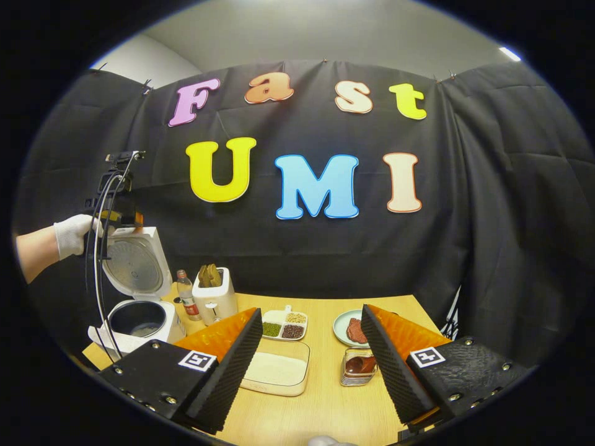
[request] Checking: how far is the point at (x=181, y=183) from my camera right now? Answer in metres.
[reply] 0.778
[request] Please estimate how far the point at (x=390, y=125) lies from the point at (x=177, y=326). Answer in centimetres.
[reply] 114.9
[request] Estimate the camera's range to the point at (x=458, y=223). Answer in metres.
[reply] 0.676
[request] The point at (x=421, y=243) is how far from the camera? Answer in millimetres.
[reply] 751
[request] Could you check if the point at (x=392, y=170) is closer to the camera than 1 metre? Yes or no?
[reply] Yes.
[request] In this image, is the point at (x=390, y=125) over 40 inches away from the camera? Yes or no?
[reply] No.
